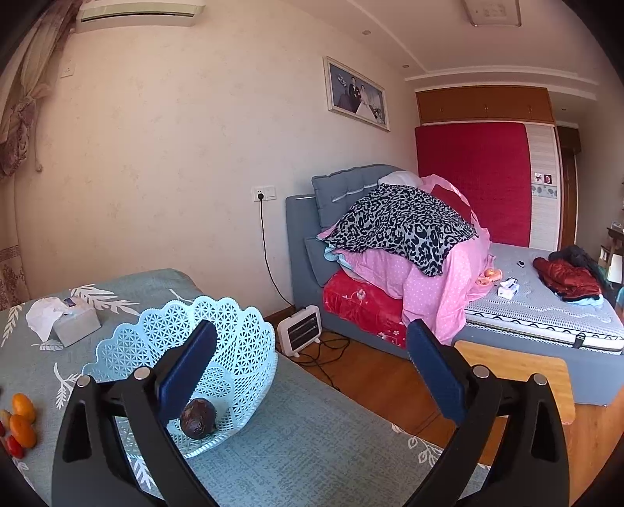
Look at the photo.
what's the real distance the basket at (x=242, y=343) to the dark fruit at (x=198, y=417)
(A) 0.074 metres
(B) 0.107 metres
(C) 0.052 metres
(D) 0.152 metres
B
What's the length of the vector from the bed at (x=506, y=304) to the small heater at (x=300, y=332)?
(A) 4.744 metres
(B) 1.154 metres
(C) 2.339 metres
(D) 0.569 metres
B
How far away from the viewer does the small heater at (x=300, y=332) sit?
(A) 0.656 metres
(B) 0.317 metres
(C) 1.356 metres
C
What distance is there between point (x=328, y=217) and point (x=454, y=314)?
(A) 1.016 metres
(B) 0.249 metres
(C) 0.503 metres
A
Relative to the camera, is the basket at (x=242, y=343) farther off than the dark fruit at (x=198, y=417)?
(A) No
(B) Yes
B
Camera distance of point (x=328, y=217)?
(A) 1.617 metres
(B) 3.876 metres
(C) 2.504 metres
A
